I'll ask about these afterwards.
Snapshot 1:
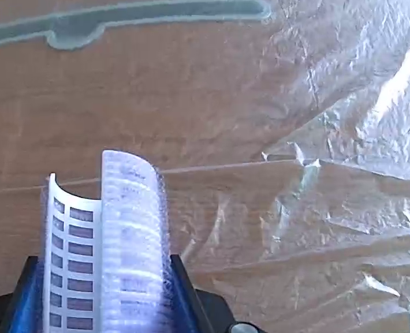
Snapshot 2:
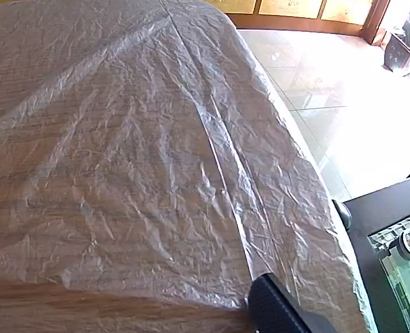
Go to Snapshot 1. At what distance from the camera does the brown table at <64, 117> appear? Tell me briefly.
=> Estimated at 17.8 centimetres.
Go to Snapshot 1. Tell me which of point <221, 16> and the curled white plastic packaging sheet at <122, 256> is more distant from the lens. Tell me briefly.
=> point <221, 16>
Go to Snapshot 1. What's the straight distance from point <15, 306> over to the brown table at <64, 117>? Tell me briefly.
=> About 12.3 centimetres apart.
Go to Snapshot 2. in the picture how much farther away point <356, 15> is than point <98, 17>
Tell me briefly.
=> 179.9 centimetres behind.
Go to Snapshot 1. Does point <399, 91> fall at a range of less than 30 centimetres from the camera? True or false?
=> true
